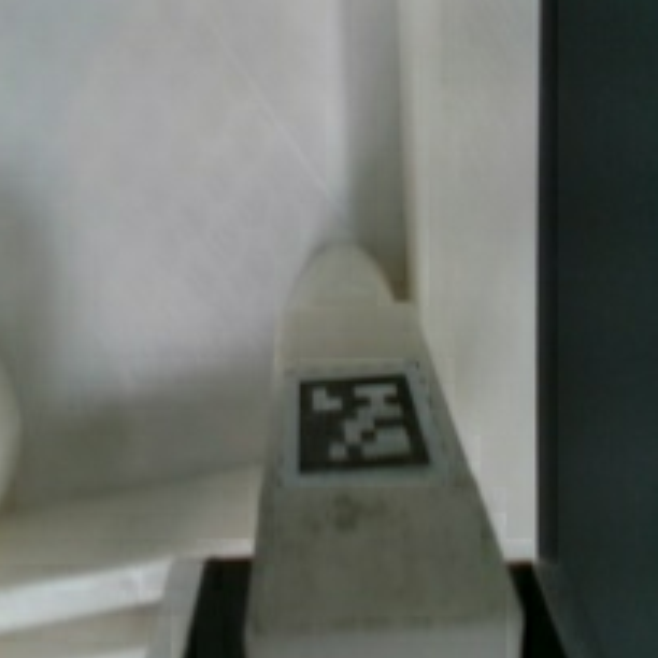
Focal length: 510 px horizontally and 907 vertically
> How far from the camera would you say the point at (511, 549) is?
0.13 metres.
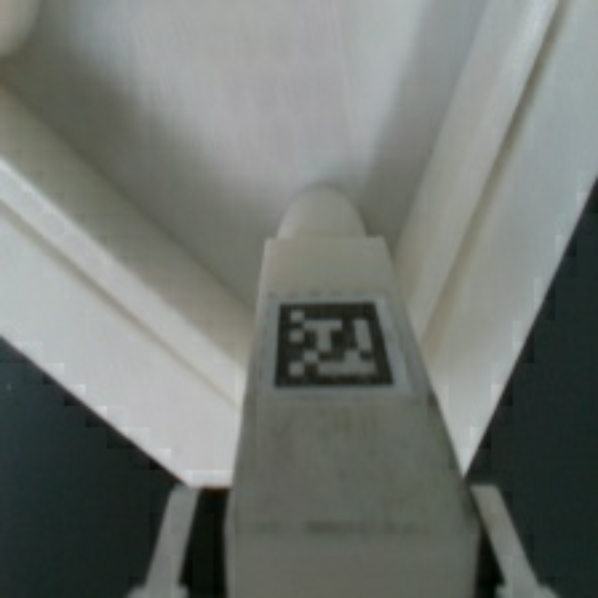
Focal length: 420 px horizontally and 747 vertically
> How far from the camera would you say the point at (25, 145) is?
0.12 metres.
